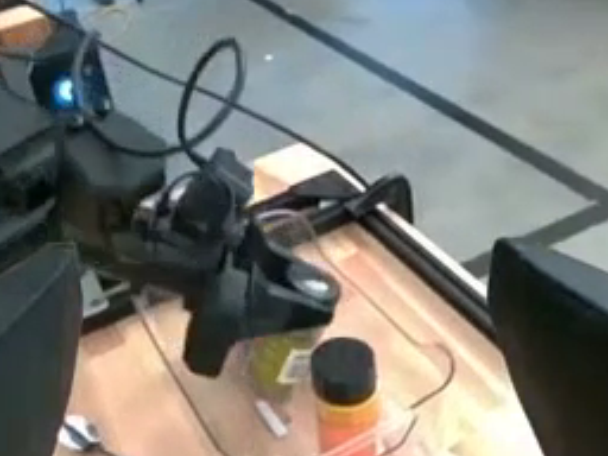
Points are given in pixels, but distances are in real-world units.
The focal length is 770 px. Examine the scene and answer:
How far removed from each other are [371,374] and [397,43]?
114.66 inches

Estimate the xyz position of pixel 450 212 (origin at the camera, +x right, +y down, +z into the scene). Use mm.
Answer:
(416, -50, 2301)

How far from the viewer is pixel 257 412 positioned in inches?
26.09

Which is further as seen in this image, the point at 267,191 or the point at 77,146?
the point at 267,191

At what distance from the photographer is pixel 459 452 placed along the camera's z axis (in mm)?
613

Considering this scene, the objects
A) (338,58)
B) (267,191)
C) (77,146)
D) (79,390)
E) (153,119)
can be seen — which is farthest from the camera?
(338,58)

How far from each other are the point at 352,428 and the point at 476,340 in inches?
7.54

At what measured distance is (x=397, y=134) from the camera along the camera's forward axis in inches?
106.54

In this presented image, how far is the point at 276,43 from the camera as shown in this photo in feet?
11.390

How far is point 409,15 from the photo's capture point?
3.545 meters

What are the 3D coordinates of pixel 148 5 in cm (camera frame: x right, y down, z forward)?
(-86.1, -122.6, 413.9)

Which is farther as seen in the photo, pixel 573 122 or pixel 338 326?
pixel 573 122

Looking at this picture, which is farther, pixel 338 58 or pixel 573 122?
pixel 338 58

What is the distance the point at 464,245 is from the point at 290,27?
1823mm

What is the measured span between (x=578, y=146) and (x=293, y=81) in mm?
1157

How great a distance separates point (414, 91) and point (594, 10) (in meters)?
0.978

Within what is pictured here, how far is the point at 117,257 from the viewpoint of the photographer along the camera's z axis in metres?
0.534

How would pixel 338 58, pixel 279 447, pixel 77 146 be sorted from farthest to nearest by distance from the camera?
pixel 338 58 → pixel 279 447 → pixel 77 146

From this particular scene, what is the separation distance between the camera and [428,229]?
224.7 cm

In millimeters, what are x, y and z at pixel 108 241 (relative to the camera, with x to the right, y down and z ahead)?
(-134, 9, 523)

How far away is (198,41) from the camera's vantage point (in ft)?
11.852

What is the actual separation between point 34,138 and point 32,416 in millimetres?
487

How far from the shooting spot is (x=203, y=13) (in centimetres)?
394.4
